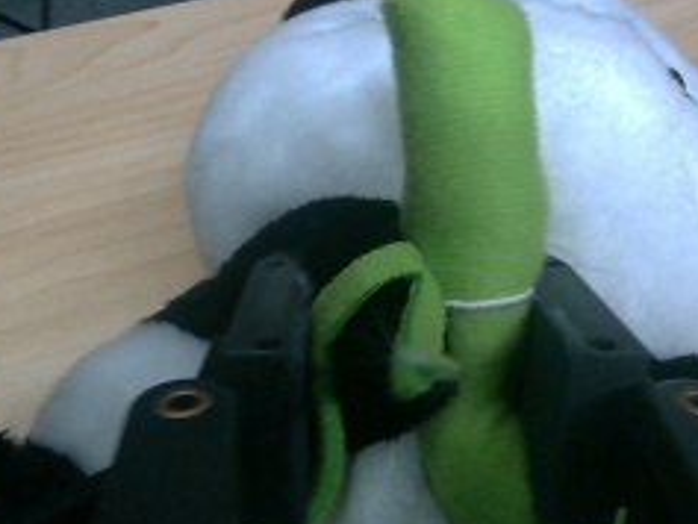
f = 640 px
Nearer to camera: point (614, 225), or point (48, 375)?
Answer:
point (614, 225)
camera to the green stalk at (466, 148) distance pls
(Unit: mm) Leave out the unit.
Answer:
84
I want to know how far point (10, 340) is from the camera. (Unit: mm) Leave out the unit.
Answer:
197
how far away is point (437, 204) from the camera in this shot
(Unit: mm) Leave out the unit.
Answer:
87
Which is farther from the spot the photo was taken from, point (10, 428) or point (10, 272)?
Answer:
point (10, 272)
